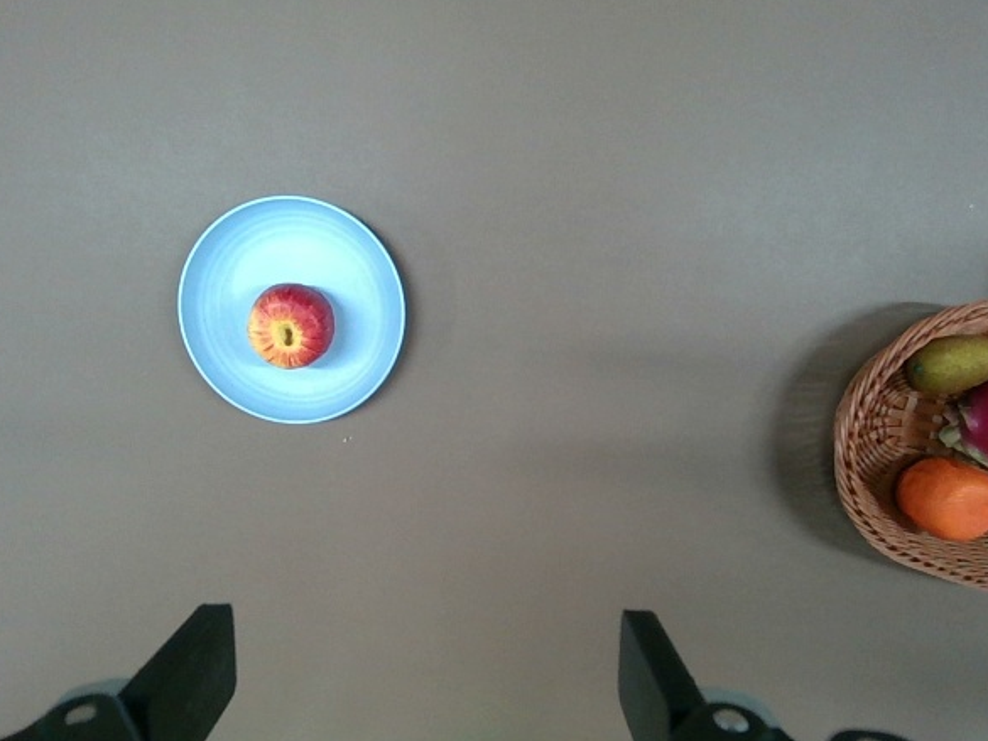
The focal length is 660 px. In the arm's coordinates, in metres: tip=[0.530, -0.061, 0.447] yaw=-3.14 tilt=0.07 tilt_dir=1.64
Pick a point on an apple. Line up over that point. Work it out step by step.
Apple: at (289, 324)
Where the gripper would land: (456, 389)
Offset right in the picture ≈ -0.133 m
Offset up in the picture ≈ 0.066 m
Picture right, in the arm's axes = (cos(yaw), sin(yaw)) = (cos(-3.14), sin(-3.14)) = (-1.000, -0.002)
Picture up, in the arm's axes = (-sin(yaw), cos(yaw)) = (0.002, -1.000)
Move = offset right × picture right + offset up × picture up = -0.133 × (-1.000, -0.002) + 0.066 × (0.002, -1.000) = (0.133, -0.066) m
New position = tip + move = (0.530, -0.061) + (0.133, -0.066) = (0.663, -0.127) m
Distance to move = √(0.133² + (-0.066)²) = 0.148 m
Lined up before moving (within 0.02 m)? 0.148 ≥ 0.02, so no
